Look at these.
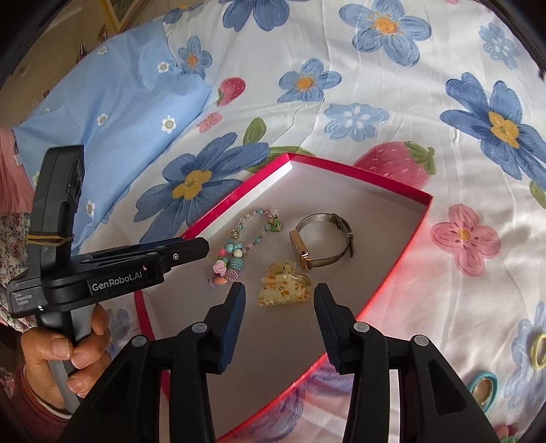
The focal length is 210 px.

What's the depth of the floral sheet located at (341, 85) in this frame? ~0.331 metres
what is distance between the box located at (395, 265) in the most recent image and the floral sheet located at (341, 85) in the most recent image ~0.381 metres
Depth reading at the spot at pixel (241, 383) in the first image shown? ~0.135 metres
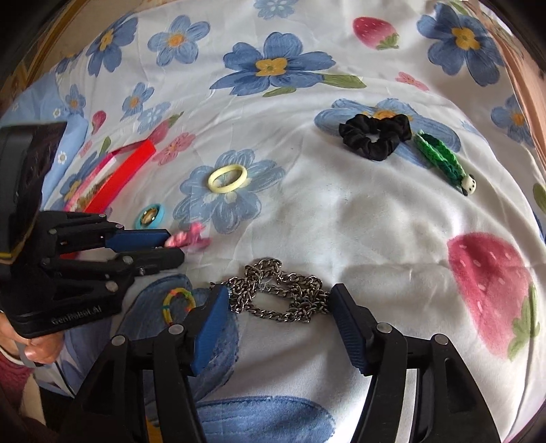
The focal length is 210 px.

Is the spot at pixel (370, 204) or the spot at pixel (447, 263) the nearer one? The spot at pixel (447, 263)
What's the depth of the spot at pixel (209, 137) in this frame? ~0.255 metres
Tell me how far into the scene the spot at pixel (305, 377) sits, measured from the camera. ~0.084 metres
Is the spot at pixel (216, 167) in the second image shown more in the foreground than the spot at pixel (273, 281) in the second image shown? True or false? False
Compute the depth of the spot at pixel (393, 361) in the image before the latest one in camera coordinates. ~0.062 metres
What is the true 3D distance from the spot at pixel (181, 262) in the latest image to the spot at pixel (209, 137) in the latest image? ~0.189 metres
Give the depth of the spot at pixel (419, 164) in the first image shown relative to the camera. ~0.209 metres
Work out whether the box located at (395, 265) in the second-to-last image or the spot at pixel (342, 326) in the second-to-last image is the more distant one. The box located at (395, 265) in the second-to-last image
